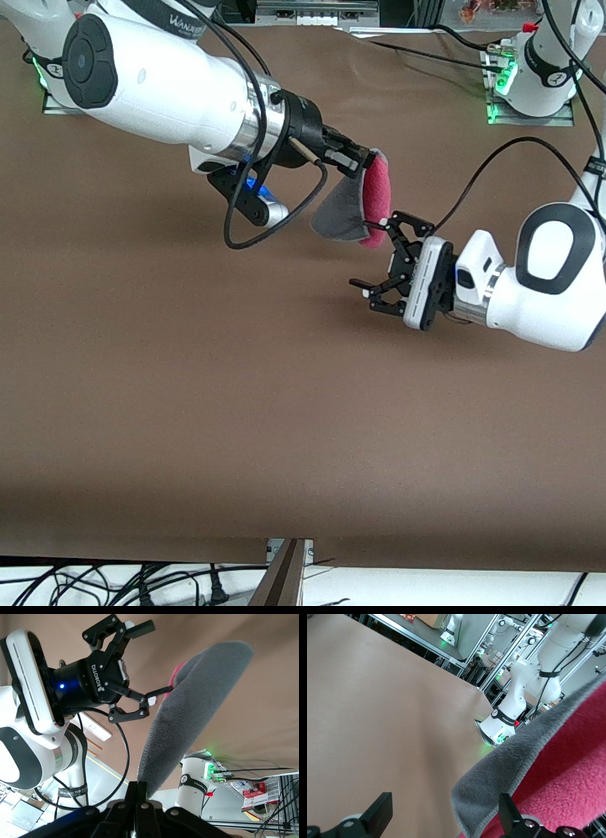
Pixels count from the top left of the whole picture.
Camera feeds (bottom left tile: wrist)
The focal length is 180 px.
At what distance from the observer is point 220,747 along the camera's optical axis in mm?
770

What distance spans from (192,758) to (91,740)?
640 mm

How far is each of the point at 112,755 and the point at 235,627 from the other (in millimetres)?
992

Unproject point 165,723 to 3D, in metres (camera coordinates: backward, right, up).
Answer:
(-0.176, 0.014, 0.004)

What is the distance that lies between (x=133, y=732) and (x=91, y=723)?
24.6 cm

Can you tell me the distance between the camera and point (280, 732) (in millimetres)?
601

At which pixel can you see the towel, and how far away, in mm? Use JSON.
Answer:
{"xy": [191, 703], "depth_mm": 187}

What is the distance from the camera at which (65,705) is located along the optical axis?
284mm

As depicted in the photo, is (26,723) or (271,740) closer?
(26,723)

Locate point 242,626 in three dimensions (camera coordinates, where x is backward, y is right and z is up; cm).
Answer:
(-42.1, 21.5, 23.7)

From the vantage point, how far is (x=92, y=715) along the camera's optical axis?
0.938 metres

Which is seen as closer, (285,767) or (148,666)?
(148,666)

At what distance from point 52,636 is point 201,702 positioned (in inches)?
27.02

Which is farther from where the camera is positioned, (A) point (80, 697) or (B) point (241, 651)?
(A) point (80, 697)

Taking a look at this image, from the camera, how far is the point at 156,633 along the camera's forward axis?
50.7 cm

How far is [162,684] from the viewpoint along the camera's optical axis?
0.630 meters

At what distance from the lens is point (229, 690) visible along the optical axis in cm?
20.4

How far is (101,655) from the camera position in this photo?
280 millimetres
